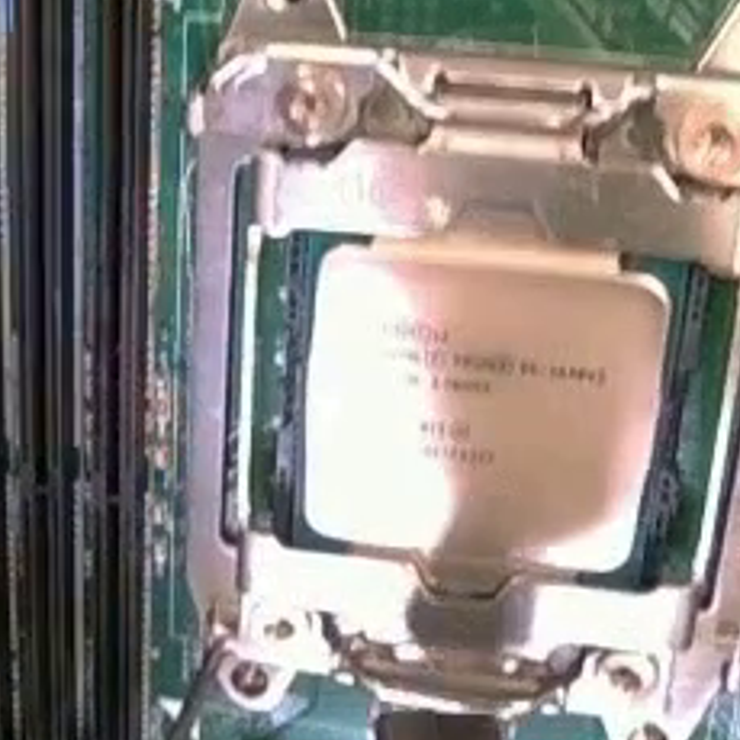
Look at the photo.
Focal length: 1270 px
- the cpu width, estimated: 44 mm
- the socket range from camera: 169 mm
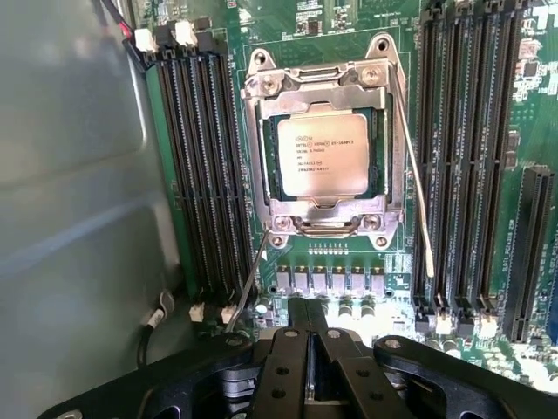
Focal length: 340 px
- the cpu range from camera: 167 mm
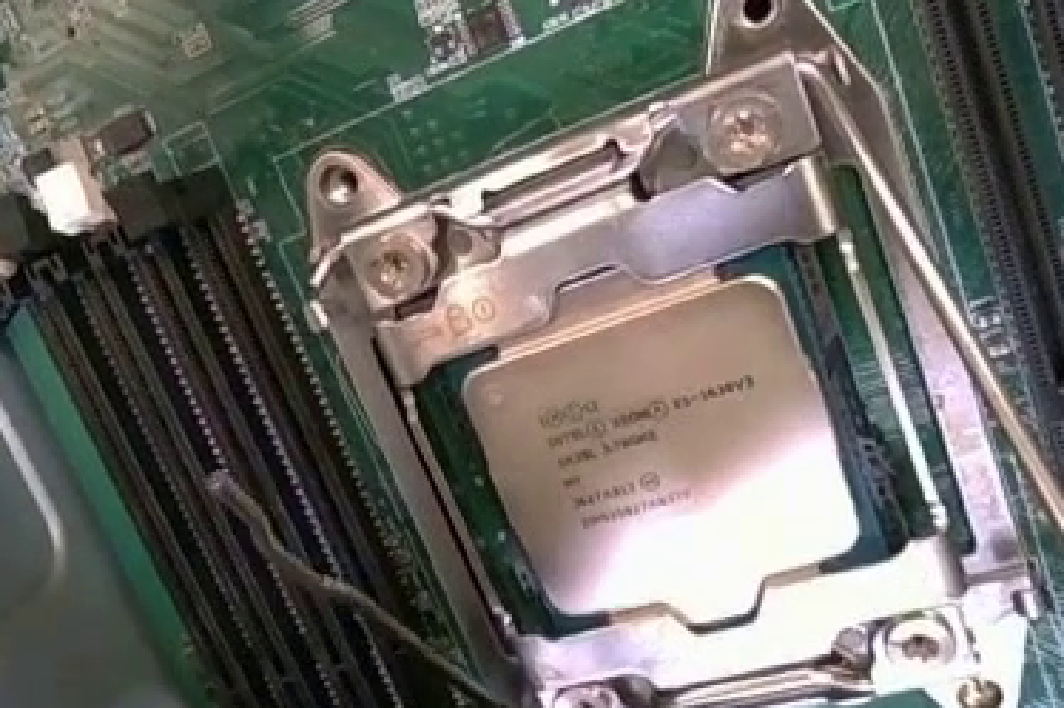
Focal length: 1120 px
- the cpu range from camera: 143 mm
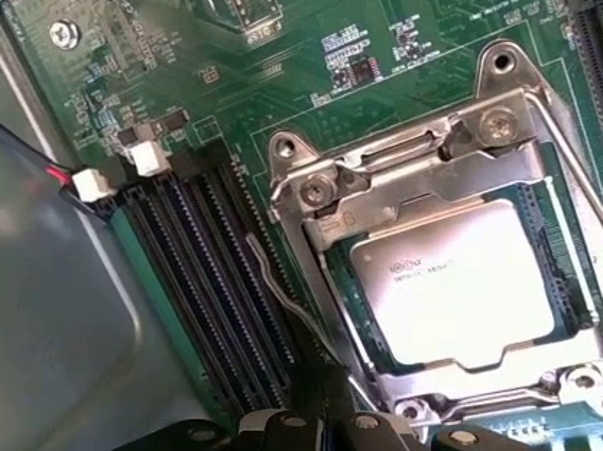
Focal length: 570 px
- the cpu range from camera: 144 mm
